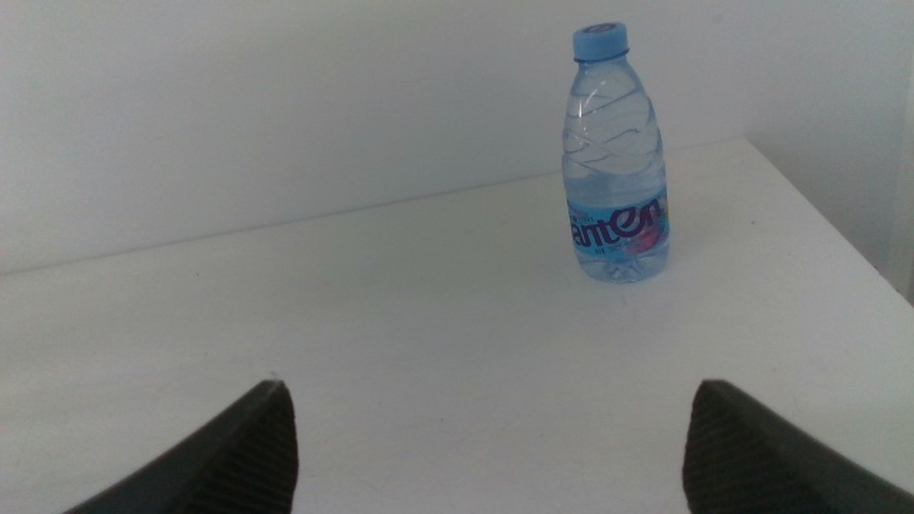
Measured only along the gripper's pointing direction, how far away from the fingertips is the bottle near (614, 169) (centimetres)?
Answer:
about 28.9 centimetres
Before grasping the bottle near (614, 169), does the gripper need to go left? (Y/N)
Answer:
N
